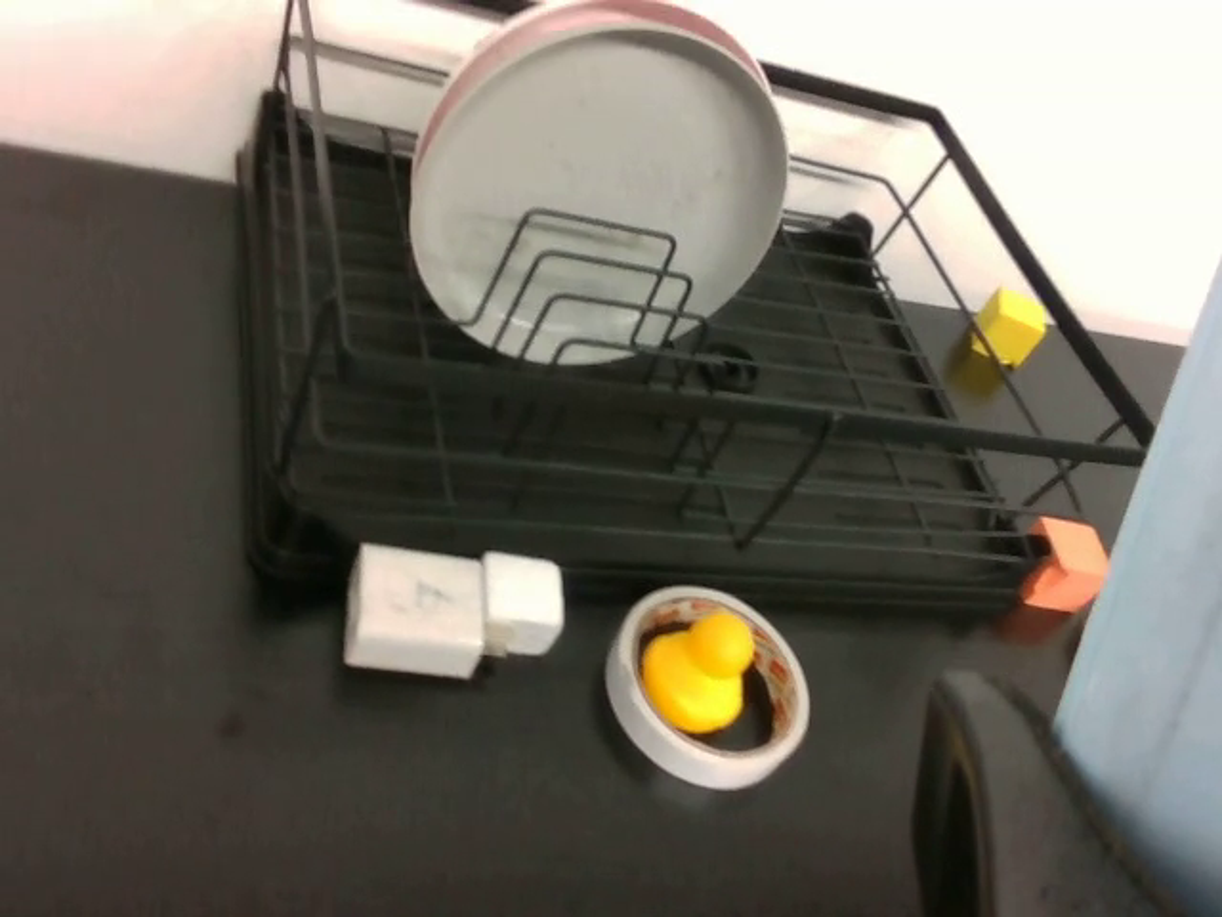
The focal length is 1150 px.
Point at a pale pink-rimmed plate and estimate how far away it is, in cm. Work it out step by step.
Location: (602, 182)
Opposite edges: (411, 182), (785, 182)
Size in pixels = 785 − 411 = 374 px
Actual size ≈ 19.0 cm
Distance from the camera = focal length × actual size / size in pixels = 1150 × 19.0 / 374 = 58.4 cm
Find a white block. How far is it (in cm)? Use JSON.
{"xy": [451, 610], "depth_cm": 49.2}
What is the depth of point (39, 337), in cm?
55.9
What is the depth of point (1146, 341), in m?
0.95
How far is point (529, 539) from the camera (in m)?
0.55
